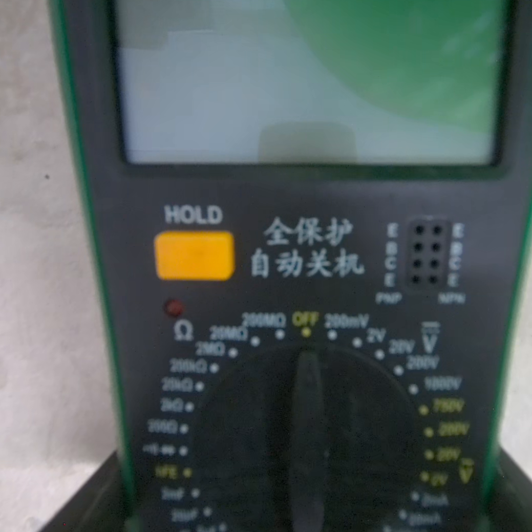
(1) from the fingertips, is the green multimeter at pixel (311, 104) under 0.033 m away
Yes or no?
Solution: no
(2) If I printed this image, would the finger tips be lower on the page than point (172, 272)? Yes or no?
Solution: yes
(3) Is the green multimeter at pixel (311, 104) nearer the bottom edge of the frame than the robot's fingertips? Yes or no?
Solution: no
